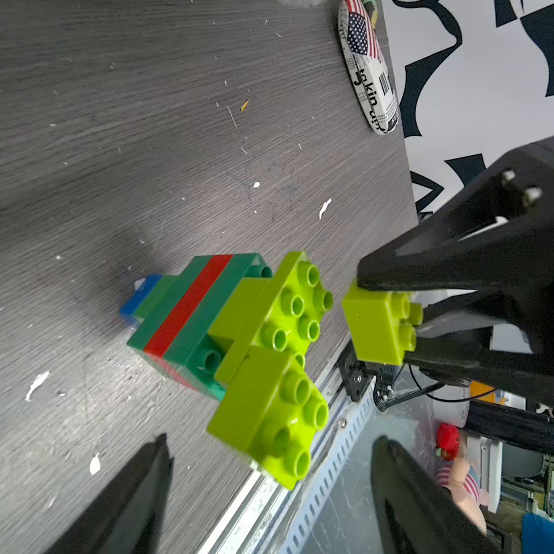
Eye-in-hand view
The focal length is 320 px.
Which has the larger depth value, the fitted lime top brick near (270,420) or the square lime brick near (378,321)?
The square lime brick.
